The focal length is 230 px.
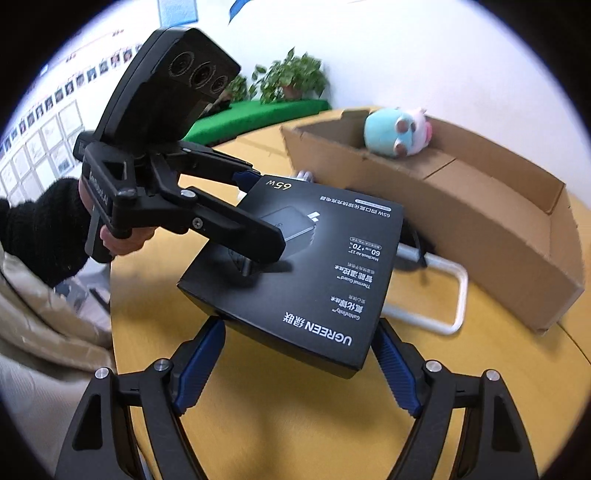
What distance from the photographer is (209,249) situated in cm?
12.3

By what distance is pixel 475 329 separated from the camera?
15.7 centimetres

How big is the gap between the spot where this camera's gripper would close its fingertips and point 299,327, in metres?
0.033

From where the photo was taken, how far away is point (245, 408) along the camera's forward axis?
144 millimetres

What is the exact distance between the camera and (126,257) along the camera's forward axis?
0.961ft

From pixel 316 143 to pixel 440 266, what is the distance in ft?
0.723

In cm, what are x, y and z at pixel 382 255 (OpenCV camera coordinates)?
(4.5, 0.0, 11.5)

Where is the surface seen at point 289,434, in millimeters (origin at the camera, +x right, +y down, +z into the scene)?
(-6, 130, 127)

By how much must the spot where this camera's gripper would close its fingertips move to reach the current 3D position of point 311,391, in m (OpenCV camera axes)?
(0.010, 0.067, 0.021)

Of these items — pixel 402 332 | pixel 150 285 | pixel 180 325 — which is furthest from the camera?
pixel 150 285

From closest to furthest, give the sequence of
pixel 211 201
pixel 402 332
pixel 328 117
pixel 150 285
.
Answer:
pixel 211 201
pixel 402 332
pixel 150 285
pixel 328 117

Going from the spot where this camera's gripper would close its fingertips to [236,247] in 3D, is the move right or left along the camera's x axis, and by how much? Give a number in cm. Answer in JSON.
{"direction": "left", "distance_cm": 3.2}

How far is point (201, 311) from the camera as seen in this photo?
213 millimetres

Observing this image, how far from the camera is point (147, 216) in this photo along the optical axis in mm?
88

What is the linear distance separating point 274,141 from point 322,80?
3.033ft

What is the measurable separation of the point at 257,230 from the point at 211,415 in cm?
15.2

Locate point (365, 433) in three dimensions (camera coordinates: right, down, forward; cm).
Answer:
(5.0, 12.8, 12.1)

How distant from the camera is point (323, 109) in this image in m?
1.232

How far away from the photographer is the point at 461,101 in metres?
0.603

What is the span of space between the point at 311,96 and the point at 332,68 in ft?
0.871

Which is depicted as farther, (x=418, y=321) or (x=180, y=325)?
(x=180, y=325)

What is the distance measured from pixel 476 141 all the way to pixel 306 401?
0.578m

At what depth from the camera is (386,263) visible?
0.368 feet

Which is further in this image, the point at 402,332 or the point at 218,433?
the point at 402,332

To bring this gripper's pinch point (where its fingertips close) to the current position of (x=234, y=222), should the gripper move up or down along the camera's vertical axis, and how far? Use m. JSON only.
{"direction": "up", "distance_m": 0.052}

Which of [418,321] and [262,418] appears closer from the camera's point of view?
[262,418]

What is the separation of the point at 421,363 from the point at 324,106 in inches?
60.01
